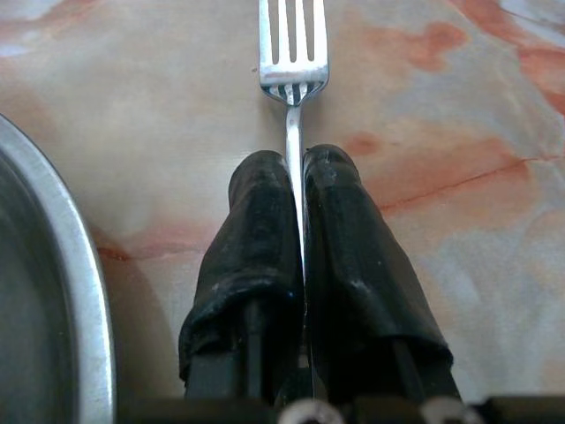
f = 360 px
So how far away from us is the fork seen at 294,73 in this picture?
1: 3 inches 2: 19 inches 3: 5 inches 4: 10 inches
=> 3
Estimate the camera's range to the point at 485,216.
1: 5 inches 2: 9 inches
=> 1
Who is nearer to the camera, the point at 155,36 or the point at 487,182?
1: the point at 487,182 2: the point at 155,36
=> 1
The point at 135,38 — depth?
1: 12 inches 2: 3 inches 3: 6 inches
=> 3
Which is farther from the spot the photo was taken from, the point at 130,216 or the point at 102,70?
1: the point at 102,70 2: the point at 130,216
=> 1
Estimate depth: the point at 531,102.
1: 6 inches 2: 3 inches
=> 1
